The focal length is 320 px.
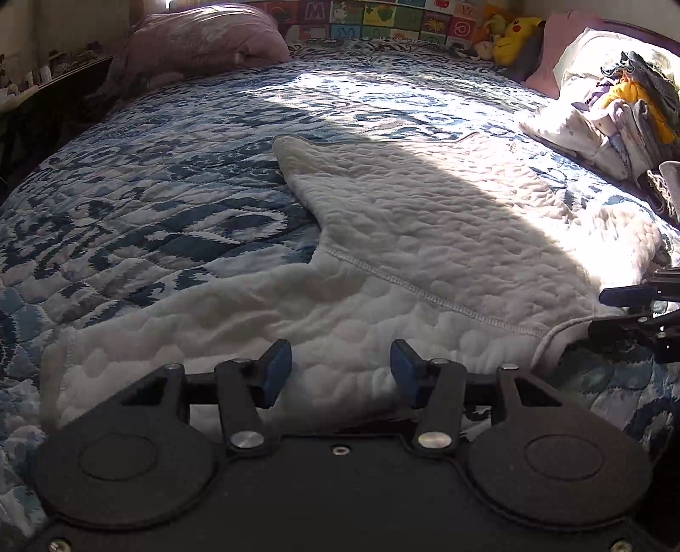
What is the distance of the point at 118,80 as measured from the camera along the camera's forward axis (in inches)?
31.51

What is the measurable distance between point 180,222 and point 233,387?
0.765 feet

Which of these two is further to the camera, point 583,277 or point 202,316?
point 583,277

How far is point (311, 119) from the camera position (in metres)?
0.48

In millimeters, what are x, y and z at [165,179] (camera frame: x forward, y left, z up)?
(331, 214, 115)

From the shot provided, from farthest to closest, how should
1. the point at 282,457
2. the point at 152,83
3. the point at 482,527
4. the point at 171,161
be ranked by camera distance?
the point at 152,83 > the point at 171,161 > the point at 282,457 > the point at 482,527

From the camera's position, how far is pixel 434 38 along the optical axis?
4.625 ft

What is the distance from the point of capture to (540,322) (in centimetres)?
18.8

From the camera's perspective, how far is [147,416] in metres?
0.06

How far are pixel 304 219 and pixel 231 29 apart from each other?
1070 millimetres

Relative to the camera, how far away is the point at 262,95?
640 mm

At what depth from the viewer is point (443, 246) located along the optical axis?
238 mm

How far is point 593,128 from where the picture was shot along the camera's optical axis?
435 millimetres

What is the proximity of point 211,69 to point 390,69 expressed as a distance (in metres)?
0.66

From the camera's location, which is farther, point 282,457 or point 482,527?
point 282,457

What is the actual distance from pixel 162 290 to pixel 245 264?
6.7 cm

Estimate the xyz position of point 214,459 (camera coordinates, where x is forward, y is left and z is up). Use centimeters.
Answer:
(5.2, 2.5, -3.7)
